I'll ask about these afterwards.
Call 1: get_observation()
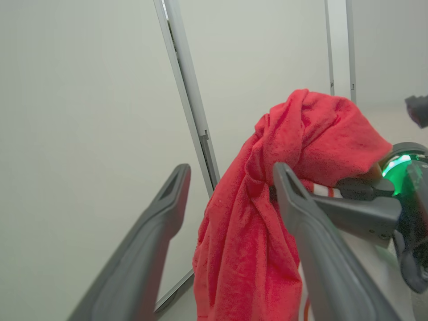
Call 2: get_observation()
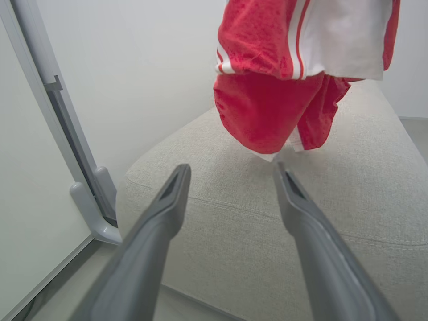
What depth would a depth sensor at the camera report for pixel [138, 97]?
77.9 cm.
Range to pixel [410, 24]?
104.5 cm.
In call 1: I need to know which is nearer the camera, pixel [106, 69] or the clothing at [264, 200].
The clothing at [264, 200].
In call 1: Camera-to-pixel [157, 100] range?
62.5 cm.
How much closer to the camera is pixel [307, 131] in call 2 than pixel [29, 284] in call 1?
19.6 cm.
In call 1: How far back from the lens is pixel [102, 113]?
54.0 cm.
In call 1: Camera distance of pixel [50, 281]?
51.7 cm.
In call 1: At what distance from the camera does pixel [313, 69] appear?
117.0 cm.
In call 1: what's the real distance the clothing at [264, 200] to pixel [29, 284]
60.1 cm.
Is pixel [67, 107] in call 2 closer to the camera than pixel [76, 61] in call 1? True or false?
False.
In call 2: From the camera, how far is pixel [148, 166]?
43.1 cm.
